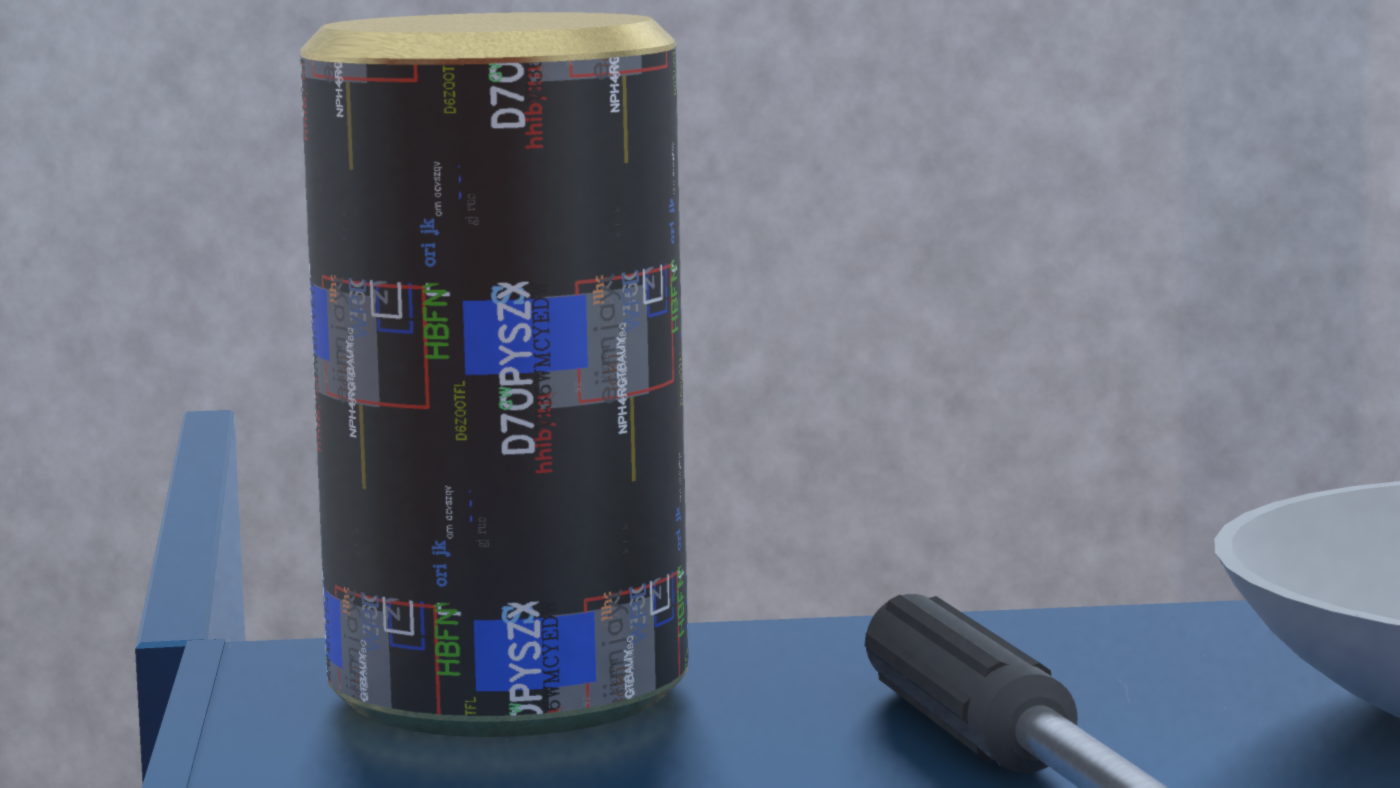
Give the depth of the screwdriver at 989,694 relative to the camera. In cm, please.
49.0
Is the can at 497,367 less than 30 centimeters out from the lens?
no
is the spot at pixel 1320,403 behind the spot at pixel 1305,720 depth-wise
yes
